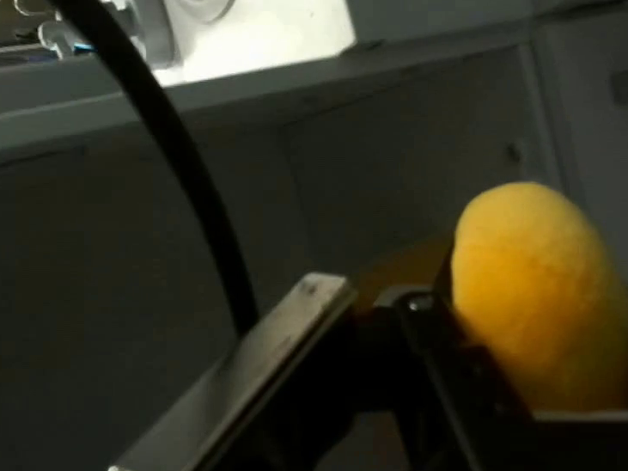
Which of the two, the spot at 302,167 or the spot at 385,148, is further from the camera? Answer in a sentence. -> I'd go with the spot at 302,167.
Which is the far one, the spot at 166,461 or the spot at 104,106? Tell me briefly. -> the spot at 104,106
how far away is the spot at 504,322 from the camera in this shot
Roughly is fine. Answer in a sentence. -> It's roughly 10 cm from the lens.
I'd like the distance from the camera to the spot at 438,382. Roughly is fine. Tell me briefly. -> Approximately 10 cm.
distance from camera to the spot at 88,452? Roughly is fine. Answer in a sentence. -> That's 44 cm.
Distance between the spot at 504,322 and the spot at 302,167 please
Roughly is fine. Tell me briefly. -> Just about 37 cm.
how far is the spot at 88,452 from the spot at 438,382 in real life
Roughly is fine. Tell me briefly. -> About 39 cm apart.
